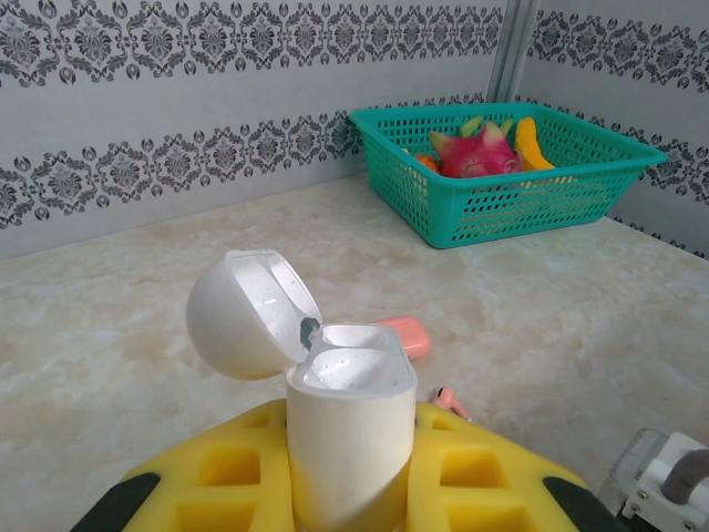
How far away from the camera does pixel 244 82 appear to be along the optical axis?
52.1 centimetres

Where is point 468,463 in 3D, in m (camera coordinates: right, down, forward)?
(0.019, 0.031, 0.069)

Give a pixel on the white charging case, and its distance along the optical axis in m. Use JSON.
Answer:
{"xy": [349, 439], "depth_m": 0.062}

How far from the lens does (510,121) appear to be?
2.199 feet

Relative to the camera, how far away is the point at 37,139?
426 millimetres

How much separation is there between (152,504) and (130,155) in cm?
50.7

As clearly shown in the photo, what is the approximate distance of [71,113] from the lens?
0.433 metres

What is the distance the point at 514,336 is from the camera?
408 millimetres

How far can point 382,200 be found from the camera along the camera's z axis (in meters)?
0.627

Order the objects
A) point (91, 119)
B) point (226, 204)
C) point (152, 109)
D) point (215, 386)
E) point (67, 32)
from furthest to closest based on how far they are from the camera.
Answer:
point (226, 204) → point (152, 109) → point (91, 119) → point (67, 32) → point (215, 386)

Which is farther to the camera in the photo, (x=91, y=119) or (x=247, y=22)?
(x=247, y=22)

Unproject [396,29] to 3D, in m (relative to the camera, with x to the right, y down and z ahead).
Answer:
(0.069, -0.337, 0.608)

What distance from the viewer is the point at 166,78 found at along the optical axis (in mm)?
469

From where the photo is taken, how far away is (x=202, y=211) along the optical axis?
1.868 feet

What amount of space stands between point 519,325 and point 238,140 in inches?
15.60

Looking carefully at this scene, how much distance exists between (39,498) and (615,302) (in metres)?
0.525

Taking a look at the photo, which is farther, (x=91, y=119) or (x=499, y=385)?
(x=91, y=119)

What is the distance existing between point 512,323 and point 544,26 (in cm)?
54.8
